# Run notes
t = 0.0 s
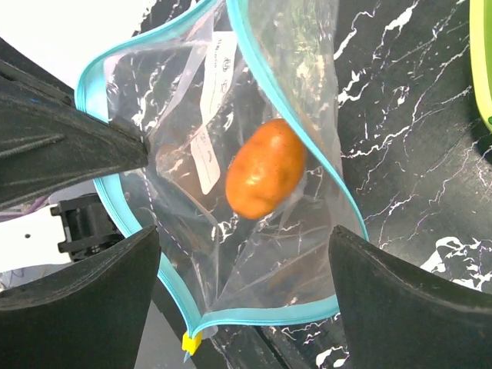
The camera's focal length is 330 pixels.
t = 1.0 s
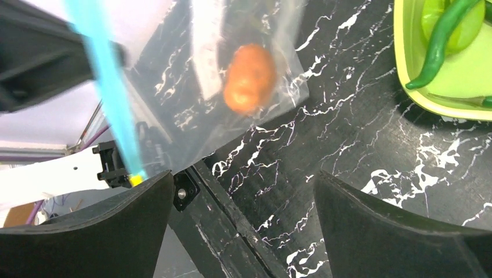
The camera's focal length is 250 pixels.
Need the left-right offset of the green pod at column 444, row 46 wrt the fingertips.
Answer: right 209 mm
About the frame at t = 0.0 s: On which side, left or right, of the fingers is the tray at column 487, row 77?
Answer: right
